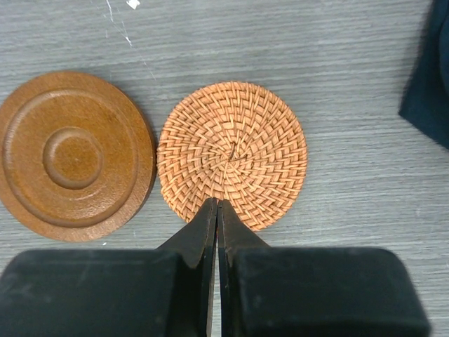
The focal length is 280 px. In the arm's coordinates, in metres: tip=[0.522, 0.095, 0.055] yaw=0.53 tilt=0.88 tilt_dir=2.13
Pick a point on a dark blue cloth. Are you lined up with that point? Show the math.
Dark blue cloth: pixel (424, 108)
Spot straight below the gripper: (219, 198)
Gap right in the picture ≈ 0.127 m
Gap up in the picture ≈ 0.057 m
Picture right, in the arm's axes = (cos(yaw), sin(yaw)) = (cos(0.53), sin(0.53)) = (0.863, 0.506)
Picture up, in the arm's axes = (-sin(yaw), cos(yaw)) = (-0.506, 0.863)
Move = gap right * picture right + gap up * picture up = 0.127 * (0.863, 0.506) + 0.057 * (-0.506, 0.863) = (0.081, 0.113) m
New position = tip + move = (0.522, 0.095) + (0.081, 0.113) = (0.603, 0.208) m
Distance to move = sqrt(0.081^2 + 0.113^2) = 0.139 m
Lined up (within 0.02 m)? 0.139 >= 0.02, so no
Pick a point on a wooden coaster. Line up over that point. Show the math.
Wooden coaster: pixel (78, 158)
Spot straight below the gripper: (219, 198)
Gap right in the picture ≈ -0.092 m
Gap up in the picture ≈ 0.027 m
Picture right, in the arm's axes = (cos(yaw), sin(yaw)) = (cos(0.53), sin(0.53)) = (0.863, 0.506)
Picture up, in the arm's axes = (-sin(yaw), cos(yaw)) = (-0.506, 0.863)
Move = gap right * picture right + gap up * picture up = -0.092 * (0.863, 0.506) + 0.027 * (-0.506, 0.863) = (-0.093, -0.023) m
New position = tip + move = (0.522, 0.095) + (-0.093, -0.023) = (0.429, 0.072) m
Distance to move = sqrt((-0.093)^2 + (-0.023)^2) = 0.096 m
Lined up before moving (within 0.02 m)? 0.096 >= 0.02, so no
